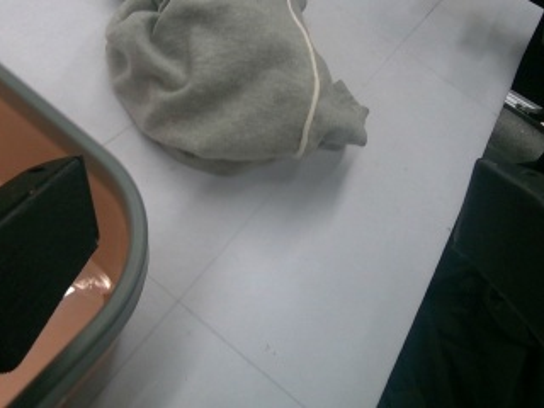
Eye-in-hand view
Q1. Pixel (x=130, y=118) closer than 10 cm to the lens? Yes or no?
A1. No

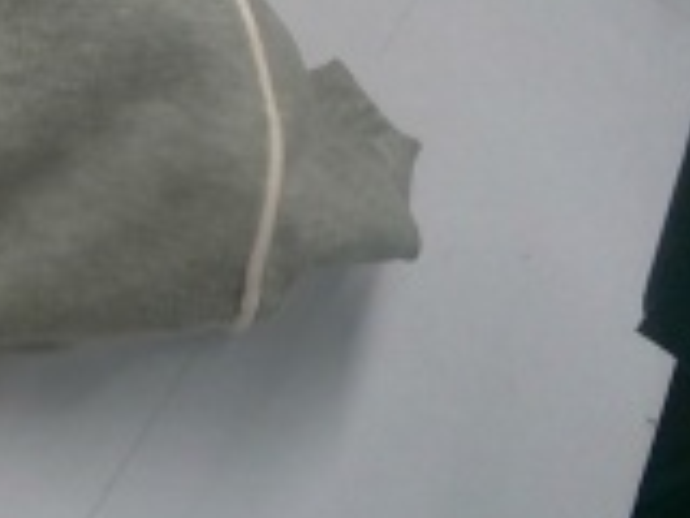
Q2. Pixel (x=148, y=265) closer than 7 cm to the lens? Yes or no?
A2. No

